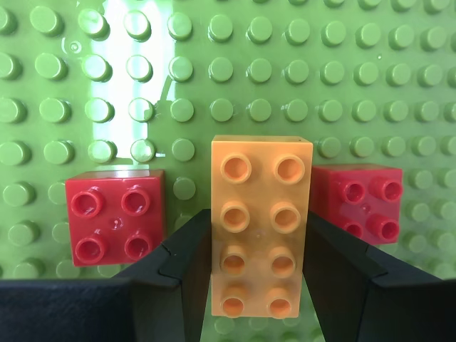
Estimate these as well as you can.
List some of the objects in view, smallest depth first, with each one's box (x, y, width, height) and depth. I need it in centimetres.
- red toy brick: [66, 170, 99, 96]; 10.0 cm
- green studded baseplate: [0, 0, 456, 342]; 10.9 cm
- red toy brick: [309, 165, 94, 79]; 11.3 cm

